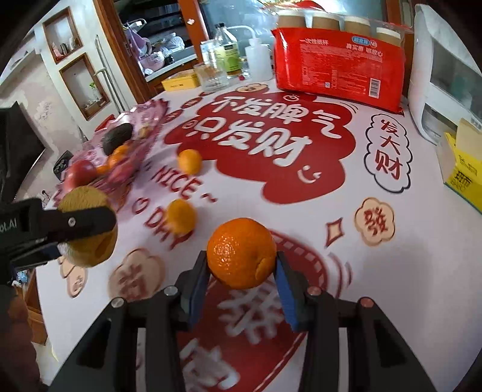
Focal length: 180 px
Query: Seen from the camera, in which direction would pushing the orange at (241, 247) sideways first bring it nearer to the dark avocado: right or left?
(a) right
(b) left
Result: b
Query: To push the dark avocado off the farther of the photo's left and right edges, which side of it do I poke, left or right?
(a) right
(b) left
Result: b
Query: If you crop this photo from the top edge downward, is the orange at (241, 247) the last of the two to be cut away, compared with the dark avocado?
(a) no
(b) yes
Result: b
Query: Is it false that the orange at (241, 247) is closer to the camera than the dark avocado?
(a) yes
(b) no
Result: b
